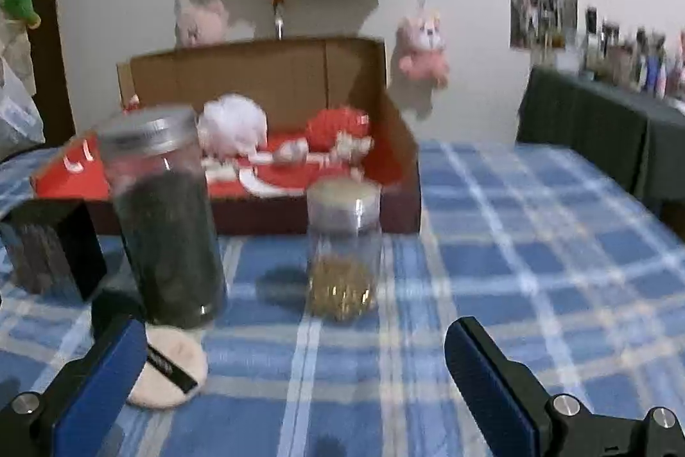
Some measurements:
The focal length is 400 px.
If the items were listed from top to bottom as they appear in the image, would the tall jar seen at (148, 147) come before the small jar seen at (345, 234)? yes
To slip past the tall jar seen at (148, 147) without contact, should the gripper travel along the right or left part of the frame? right
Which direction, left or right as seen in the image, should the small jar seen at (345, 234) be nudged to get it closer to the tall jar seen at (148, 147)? left
